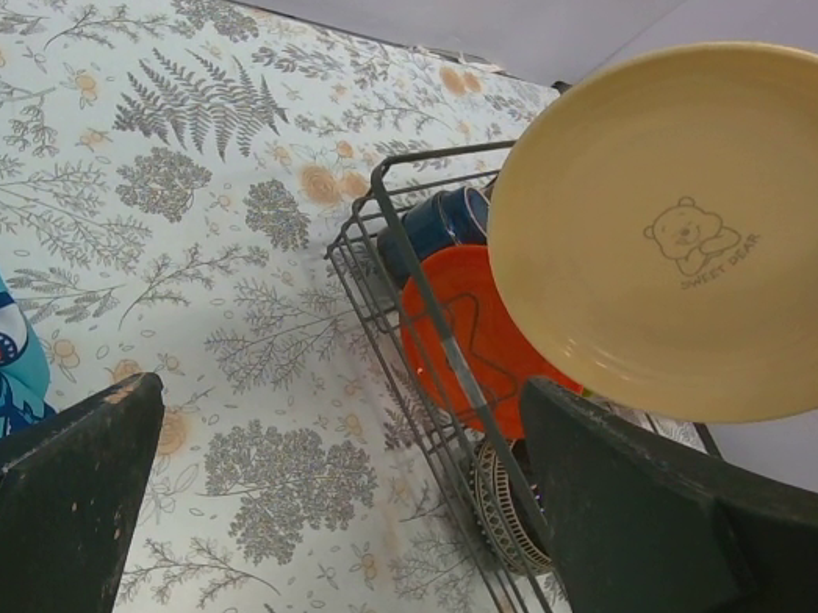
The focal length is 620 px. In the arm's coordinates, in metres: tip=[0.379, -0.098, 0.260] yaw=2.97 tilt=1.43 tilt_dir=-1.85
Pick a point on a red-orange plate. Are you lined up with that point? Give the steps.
Red-orange plate: pixel (502, 360)
Where the gripper would land if it went straight down: (76, 531)
Error right in the image ≈ 0.258 m
Error up in the image ≈ 0.140 m
Image right, in the arm's axes = (cos(yaw), sin(yaw)) = (cos(2.97), sin(2.97)) = (-0.985, 0.171)
Image up, in the arm's axes = (-sin(yaw), cos(yaw)) = (-0.171, -0.985)
Move = error right × image right + error up × image up = 0.258 × (-0.985, 0.171) + 0.140 × (-0.171, -0.985) = (-0.278, -0.094) m
Goal = tip + move = (0.379, -0.098) + (-0.278, -0.094) = (0.101, -0.192) m
Distance to move = √((-0.278)² + (-0.094)²) = 0.293 m
Lined up (within 0.02 m)? 0.293 ≥ 0.02, so no
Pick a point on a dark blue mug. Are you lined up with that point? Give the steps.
Dark blue mug: pixel (449, 219)
Where the gripper would land if it went straight down: (76, 531)
Error right in the image ≈ 0.194 m
Error up in the image ≈ 0.231 m
Image right, in the arm's axes = (cos(yaw), sin(yaw)) = (cos(2.97), sin(2.97)) = (-0.985, 0.171)
Image up, in the arm's axes = (-sin(yaw), cos(yaw)) = (-0.171, -0.985)
Move = error right × image right + error up × image up = 0.194 × (-0.985, 0.171) + 0.231 × (-0.171, -0.985) = (-0.231, -0.194) m
Goal = tip + move = (0.379, -0.098) + (-0.231, -0.194) = (0.148, -0.292) m
Distance to move = √((-0.231)² + (-0.194)²) = 0.302 m
Lined up (within 0.02 m)? 0.302 ≥ 0.02, so no
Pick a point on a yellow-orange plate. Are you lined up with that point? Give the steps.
Yellow-orange plate: pixel (676, 204)
Where the gripper would land if it went straight down: (76, 531)
Error right in the image ≈ 0.193 m
Error up in the image ≈ 0.142 m
Image right, in the arm's axes = (cos(yaw), sin(yaw)) = (cos(2.97), sin(2.97)) = (-0.985, 0.171)
Image up, in the arm's axes = (-sin(yaw), cos(yaw)) = (-0.171, -0.985)
Move = error right × image right + error up × image up = 0.193 × (-0.985, 0.171) + 0.142 × (-0.171, -0.985) = (-0.214, -0.107) m
Goal = tip + move = (0.379, -0.098) + (-0.214, -0.107) = (0.165, -0.205) m
Distance to move = √((-0.214)² + (-0.107)²) = 0.239 m
Lined up (within 0.02 m)? 0.239 ≥ 0.02, so no
